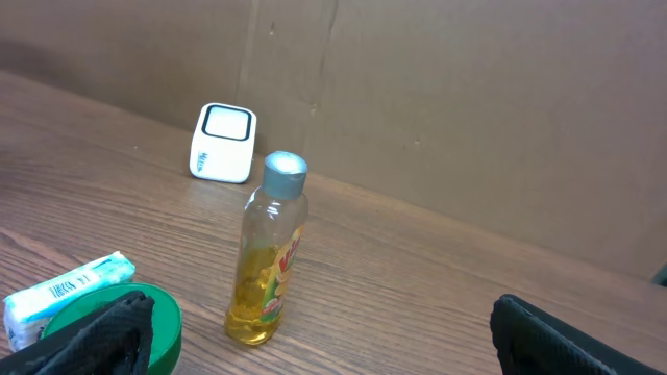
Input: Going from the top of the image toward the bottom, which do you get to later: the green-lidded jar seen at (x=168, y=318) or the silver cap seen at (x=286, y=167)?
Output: the green-lidded jar
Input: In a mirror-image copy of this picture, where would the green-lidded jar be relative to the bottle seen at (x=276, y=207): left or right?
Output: right
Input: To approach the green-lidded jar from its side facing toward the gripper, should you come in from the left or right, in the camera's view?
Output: right
